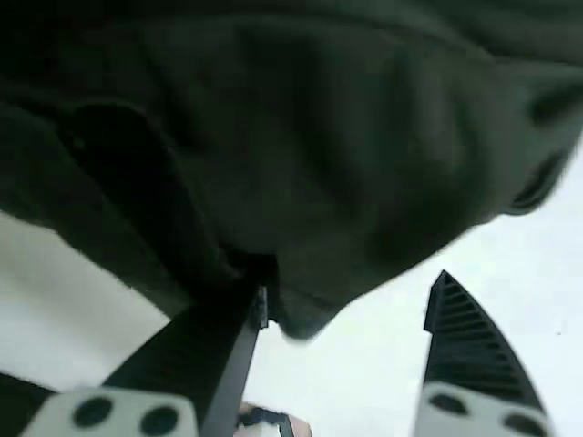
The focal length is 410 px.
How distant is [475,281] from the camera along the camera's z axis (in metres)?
0.137

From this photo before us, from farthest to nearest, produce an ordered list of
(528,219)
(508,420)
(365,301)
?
(365,301)
(528,219)
(508,420)

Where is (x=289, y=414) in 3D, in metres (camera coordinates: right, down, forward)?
(-0.006, 0.097, 0.204)

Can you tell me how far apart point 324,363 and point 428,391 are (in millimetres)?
102

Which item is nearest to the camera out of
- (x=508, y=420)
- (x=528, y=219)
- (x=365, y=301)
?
(x=508, y=420)

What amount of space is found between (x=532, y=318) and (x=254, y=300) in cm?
9.8

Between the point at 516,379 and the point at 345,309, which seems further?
the point at 345,309

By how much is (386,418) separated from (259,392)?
0.061m

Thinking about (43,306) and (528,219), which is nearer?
(528,219)

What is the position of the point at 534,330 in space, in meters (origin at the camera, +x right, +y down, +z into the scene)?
(0.083, 0.040, 0.147)

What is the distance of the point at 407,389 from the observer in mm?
178

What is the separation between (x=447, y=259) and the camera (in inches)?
5.23

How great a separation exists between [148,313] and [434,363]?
12.2 cm

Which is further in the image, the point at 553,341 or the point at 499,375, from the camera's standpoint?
the point at 553,341

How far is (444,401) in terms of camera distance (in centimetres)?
7.5

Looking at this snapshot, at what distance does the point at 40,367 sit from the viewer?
0.206 metres

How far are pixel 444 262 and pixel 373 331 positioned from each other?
43 millimetres

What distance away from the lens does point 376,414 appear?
19.4 cm

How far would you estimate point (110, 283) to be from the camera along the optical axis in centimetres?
16.1

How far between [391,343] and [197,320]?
8.8 centimetres

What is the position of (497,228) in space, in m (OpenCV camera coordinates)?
(0.059, 0.003, 0.123)

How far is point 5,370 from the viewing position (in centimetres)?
21.5

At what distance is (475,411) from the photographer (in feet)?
0.239
